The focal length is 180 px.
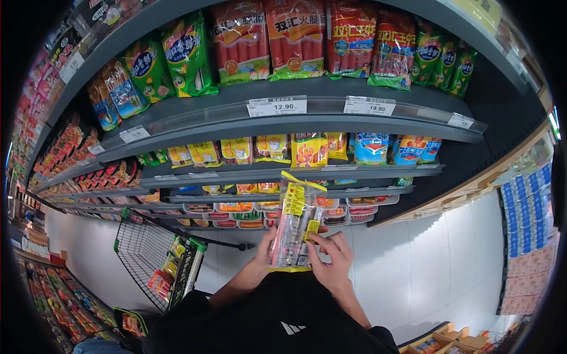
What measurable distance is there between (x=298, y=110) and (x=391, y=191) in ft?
2.062

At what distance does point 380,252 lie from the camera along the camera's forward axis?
1380 millimetres

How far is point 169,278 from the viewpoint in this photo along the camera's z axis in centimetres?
77.1

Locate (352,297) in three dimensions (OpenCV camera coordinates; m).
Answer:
(0.148, 0.255, 0.336)

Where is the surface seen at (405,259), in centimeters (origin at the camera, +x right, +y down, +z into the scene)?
(109.5, 67.6, 131.1)

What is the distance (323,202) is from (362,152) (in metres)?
0.221

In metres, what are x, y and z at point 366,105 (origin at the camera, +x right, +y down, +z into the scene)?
(0.141, -0.141, 0.276)

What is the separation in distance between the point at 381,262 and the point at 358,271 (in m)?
0.227

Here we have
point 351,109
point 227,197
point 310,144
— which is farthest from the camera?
point 227,197

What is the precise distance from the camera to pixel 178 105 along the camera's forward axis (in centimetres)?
35.5

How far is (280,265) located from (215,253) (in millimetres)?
1337

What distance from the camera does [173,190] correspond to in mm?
782

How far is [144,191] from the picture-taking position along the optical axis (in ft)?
2.093

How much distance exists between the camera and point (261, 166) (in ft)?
1.817

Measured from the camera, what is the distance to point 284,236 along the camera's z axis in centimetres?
35.5

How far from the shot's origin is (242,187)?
720 mm

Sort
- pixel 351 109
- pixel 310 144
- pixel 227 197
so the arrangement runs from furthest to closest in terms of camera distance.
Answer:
pixel 227 197, pixel 310 144, pixel 351 109

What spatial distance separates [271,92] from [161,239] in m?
1.298

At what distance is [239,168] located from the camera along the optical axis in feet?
1.797

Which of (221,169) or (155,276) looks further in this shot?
(155,276)

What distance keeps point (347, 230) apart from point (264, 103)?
4.795 feet

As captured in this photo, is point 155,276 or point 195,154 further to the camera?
point 155,276

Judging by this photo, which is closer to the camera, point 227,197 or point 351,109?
point 351,109
